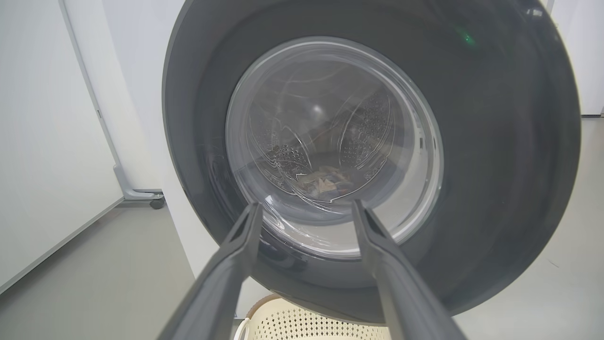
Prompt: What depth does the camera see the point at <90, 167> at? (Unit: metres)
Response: It's about 0.898 m away.

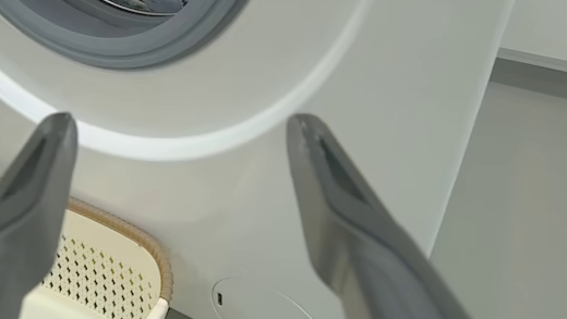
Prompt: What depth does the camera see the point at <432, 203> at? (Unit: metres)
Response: It's about 0.367 m away.

